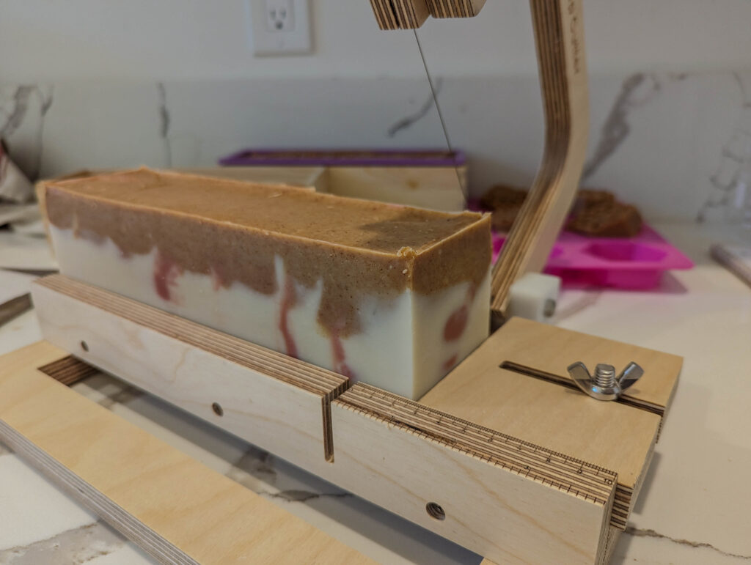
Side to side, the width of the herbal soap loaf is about 0.082 metres.
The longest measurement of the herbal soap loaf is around 0.234 metres.
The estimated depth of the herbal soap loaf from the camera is 0.413 metres.
